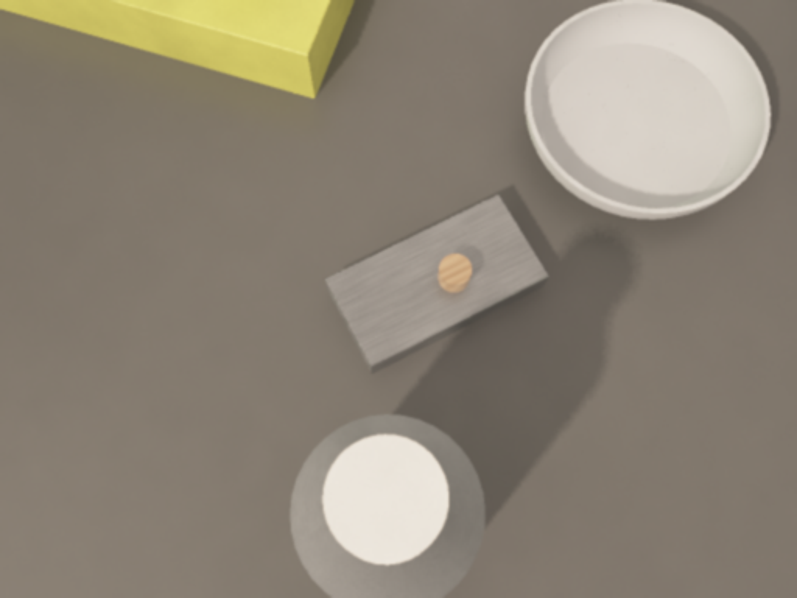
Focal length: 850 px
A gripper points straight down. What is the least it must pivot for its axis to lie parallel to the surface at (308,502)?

28 degrees

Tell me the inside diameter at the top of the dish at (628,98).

10.1 centimetres

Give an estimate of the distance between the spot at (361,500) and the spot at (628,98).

25.9 centimetres

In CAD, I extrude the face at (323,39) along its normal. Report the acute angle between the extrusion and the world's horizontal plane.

1 degree

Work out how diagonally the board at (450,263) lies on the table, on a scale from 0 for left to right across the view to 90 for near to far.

28 degrees

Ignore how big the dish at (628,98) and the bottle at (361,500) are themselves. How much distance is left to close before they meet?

12.9 centimetres

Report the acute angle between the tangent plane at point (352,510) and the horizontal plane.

0 degrees

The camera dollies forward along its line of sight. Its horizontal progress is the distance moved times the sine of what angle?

18 degrees

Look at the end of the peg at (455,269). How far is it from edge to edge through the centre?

1.3 centimetres

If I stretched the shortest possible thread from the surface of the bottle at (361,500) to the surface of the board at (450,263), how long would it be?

3.5 centimetres

